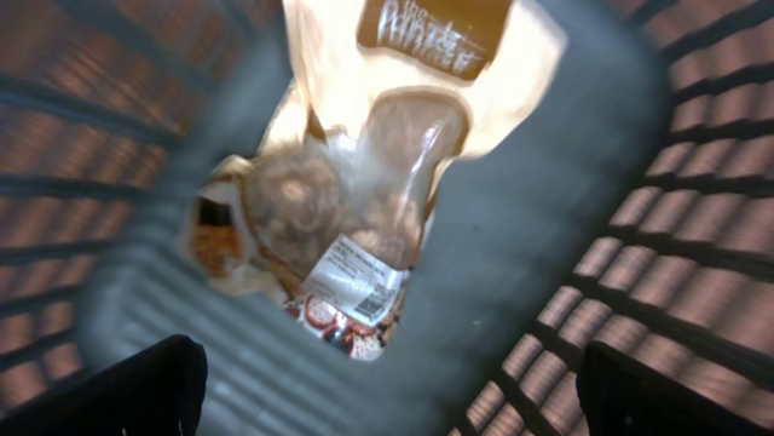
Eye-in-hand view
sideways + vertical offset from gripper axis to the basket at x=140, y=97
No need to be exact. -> 11 cm left / 4 cm up.
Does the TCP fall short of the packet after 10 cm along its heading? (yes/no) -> Yes.
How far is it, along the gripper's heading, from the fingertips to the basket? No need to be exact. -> 11 cm.
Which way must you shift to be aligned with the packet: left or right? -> Left.
